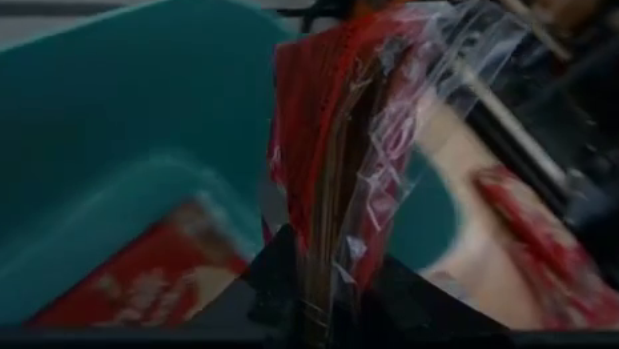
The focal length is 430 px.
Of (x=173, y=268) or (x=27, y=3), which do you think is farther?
(x=27, y=3)

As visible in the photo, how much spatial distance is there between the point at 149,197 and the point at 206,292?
65 mm

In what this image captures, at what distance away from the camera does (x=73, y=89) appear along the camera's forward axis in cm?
16.5

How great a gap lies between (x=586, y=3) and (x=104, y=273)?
109.70 inches

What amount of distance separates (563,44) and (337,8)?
1.266 meters

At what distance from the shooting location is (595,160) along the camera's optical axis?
2.703 m

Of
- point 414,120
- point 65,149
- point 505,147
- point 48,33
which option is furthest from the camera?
point 505,147

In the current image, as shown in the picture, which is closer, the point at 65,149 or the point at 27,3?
the point at 65,149

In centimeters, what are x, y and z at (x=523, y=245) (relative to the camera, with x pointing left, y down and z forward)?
(-24.3, 8.1, 50.7)

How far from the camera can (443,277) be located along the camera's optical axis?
0.389 meters

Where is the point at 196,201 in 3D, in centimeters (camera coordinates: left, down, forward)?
(7.0, 1.7, 26.2)

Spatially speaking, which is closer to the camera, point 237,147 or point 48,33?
point 48,33

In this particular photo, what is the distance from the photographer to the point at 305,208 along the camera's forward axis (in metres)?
0.079

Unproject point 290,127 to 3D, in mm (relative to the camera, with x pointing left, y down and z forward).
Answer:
(4, -10, 89)

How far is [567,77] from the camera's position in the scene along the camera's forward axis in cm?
227.7

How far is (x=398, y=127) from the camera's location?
7.5 centimetres

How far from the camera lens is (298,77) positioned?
0.296 feet

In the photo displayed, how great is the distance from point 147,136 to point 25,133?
0.281 ft

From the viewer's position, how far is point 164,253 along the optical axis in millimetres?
227

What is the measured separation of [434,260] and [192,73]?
0.529 ft

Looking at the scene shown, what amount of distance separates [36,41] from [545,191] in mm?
645

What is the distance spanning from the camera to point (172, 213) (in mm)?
247

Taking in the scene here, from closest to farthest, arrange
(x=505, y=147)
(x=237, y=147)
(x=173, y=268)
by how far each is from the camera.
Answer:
(x=173, y=268) → (x=237, y=147) → (x=505, y=147)
